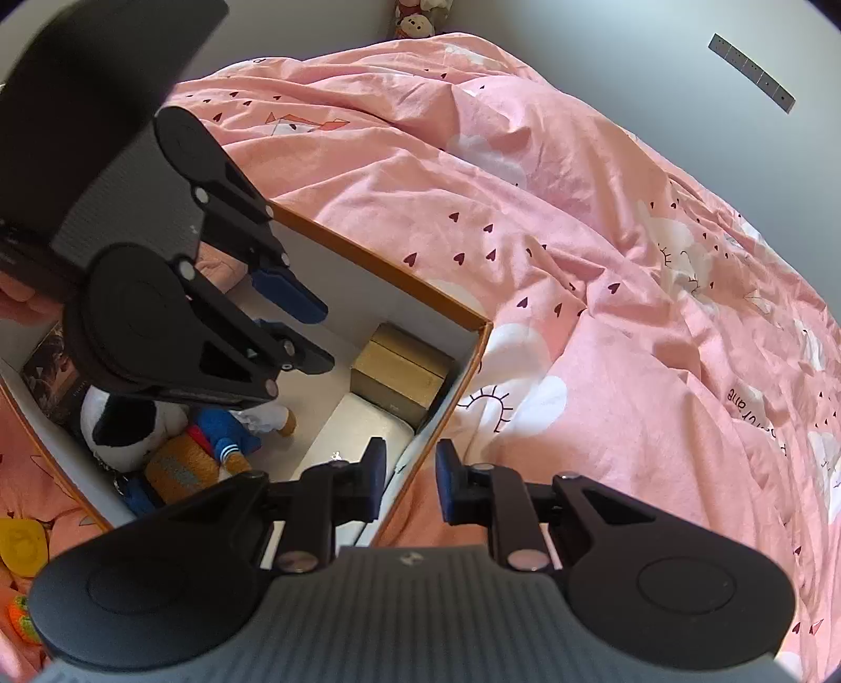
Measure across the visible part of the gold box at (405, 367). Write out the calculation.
True size ≈ 5.5 cm
Edges: (381, 408), (421, 340)
Apparent size = √((421 - 381)² + (408 - 340)²) = 79 px
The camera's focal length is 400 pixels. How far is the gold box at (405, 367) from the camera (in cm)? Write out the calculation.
Distance = focal length · true size / apparent size = 400 · 5.5 / 79 = 27.8 cm
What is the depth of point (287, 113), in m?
0.45
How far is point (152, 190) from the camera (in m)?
0.11
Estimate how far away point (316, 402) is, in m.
0.30
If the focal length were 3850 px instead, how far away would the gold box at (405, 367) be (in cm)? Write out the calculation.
Distance = focal length · true size / apparent size = 3850 · 5.5 / 79 = 268.0 cm
